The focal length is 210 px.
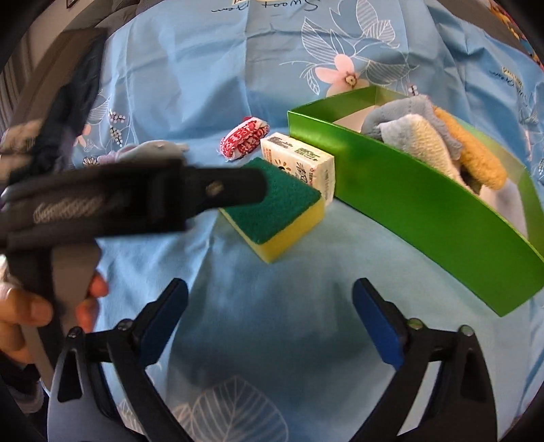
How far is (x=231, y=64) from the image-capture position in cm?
24.0

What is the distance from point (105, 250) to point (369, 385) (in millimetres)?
287

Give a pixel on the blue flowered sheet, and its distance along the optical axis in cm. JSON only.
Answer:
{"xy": [272, 340], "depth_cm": 11.6}

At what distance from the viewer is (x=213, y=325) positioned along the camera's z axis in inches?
4.91

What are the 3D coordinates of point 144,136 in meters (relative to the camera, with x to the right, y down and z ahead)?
(-0.269, -0.179, 0.349)

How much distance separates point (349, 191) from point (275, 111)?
0.629 feet

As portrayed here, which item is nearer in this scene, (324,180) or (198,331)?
(198,331)

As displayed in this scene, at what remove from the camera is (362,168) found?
14.6 centimetres

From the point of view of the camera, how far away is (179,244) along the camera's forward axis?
0.180m

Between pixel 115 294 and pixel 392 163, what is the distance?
0.259 meters

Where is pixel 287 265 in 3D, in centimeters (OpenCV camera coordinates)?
(1.1, 3.2, 15.2)

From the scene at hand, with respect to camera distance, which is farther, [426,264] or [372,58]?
[372,58]

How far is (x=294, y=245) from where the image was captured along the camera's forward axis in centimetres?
16.3

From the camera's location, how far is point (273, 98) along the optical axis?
0.268 meters

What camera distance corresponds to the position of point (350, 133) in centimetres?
13.5

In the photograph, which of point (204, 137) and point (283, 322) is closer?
point (283, 322)

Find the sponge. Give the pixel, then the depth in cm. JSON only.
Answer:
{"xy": [282, 211], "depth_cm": 14.9}

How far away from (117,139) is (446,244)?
577 millimetres

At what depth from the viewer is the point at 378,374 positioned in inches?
3.55
